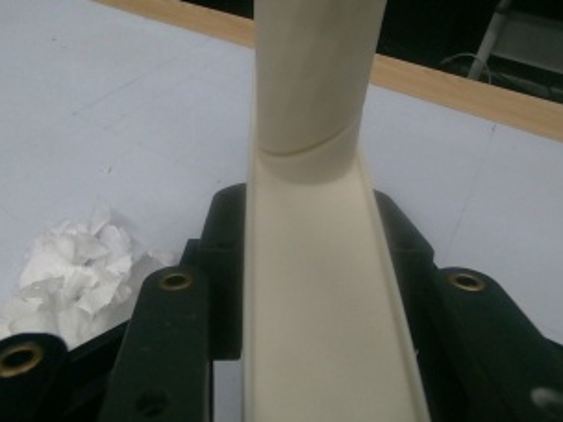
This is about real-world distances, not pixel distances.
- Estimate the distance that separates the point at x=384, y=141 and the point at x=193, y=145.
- Close to 0.119m.
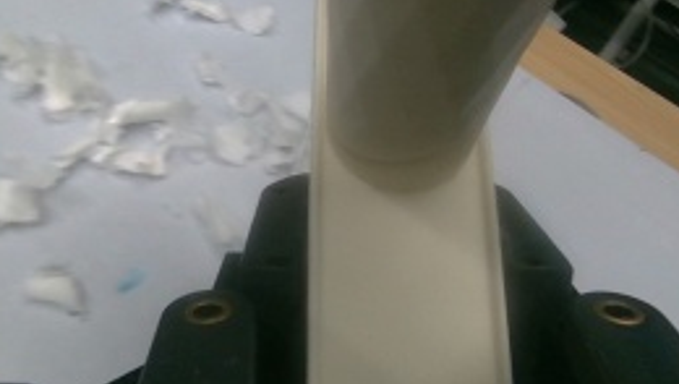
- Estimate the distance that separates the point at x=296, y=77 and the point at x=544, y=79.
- Close to 0.182m.
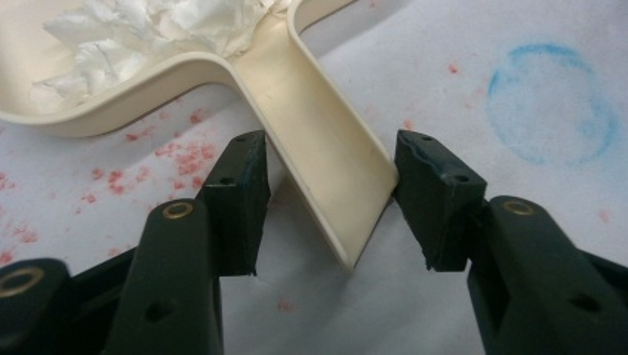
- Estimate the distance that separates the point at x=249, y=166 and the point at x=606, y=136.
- Close to 0.125m.
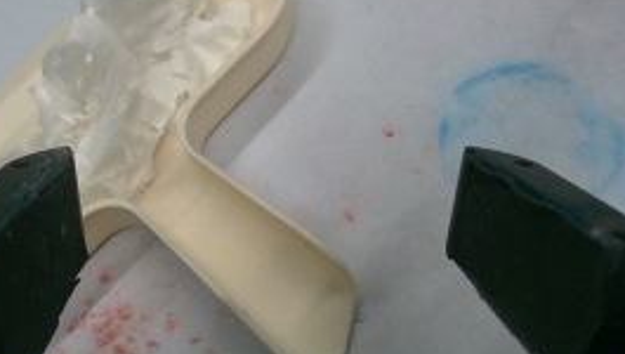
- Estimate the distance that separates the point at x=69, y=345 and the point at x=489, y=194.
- Close to 0.125m.
